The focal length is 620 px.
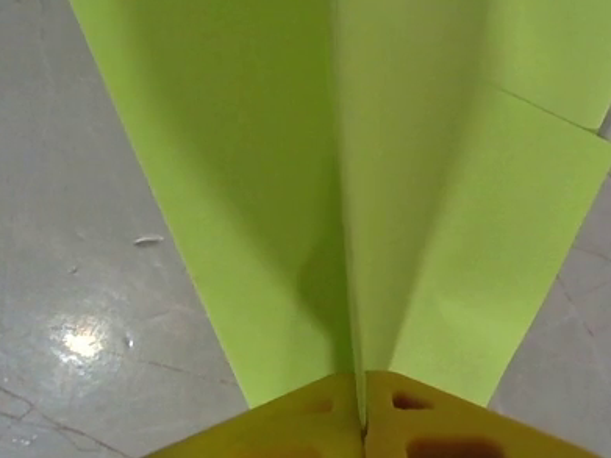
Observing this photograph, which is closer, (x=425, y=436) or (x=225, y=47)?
(x=425, y=436)

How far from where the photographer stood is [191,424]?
106mm

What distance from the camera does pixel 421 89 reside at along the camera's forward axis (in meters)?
0.091

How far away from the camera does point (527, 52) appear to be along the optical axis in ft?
0.292

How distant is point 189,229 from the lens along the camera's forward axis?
0.325ft

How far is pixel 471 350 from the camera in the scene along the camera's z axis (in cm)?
9.9

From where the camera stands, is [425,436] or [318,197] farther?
[318,197]

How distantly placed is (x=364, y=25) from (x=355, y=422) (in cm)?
5.6

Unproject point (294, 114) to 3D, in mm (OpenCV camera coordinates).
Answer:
(-2, -18, 94)

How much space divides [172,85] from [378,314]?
48mm

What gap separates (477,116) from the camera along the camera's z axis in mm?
91

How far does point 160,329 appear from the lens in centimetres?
10.3

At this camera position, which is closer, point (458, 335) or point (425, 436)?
point (425, 436)

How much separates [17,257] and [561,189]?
8.7 cm

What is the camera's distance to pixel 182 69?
0.094m

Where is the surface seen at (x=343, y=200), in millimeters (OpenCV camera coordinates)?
(6, -4, 95)

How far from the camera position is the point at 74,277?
10.2 cm

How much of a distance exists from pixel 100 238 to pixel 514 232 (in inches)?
2.59

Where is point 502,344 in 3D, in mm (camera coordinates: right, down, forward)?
(32, 19, 99)
